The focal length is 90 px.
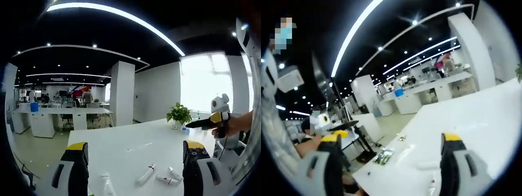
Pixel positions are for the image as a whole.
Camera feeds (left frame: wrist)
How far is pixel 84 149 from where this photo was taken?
80mm

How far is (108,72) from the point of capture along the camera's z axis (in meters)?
4.298

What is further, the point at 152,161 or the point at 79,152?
the point at 152,161

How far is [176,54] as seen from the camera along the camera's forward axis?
7.696ft

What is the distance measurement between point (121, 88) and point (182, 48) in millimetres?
2397

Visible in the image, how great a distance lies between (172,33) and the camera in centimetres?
140.4

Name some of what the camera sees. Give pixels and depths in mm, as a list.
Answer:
- red cap (152, 167): 366 mm
- white table (122, 143): 717 mm
- potted plant (179, 114): 1057 mm
- white pillar (122, 94): 2881 mm

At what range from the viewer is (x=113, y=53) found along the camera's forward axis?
92.72 inches

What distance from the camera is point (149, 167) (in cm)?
36.9

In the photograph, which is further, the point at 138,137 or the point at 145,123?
the point at 145,123

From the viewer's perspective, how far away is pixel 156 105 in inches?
120.88

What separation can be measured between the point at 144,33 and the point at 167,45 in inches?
31.29

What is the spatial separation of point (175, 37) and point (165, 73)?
140.3cm

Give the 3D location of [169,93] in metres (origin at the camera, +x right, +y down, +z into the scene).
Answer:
(1.170, -0.317, 2.664)

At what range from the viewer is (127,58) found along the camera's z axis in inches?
113.27

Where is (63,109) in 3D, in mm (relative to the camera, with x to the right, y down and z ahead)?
(-2411, 199, 2188)

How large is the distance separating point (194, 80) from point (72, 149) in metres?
2.757

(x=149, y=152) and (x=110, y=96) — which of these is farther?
(x=110, y=96)
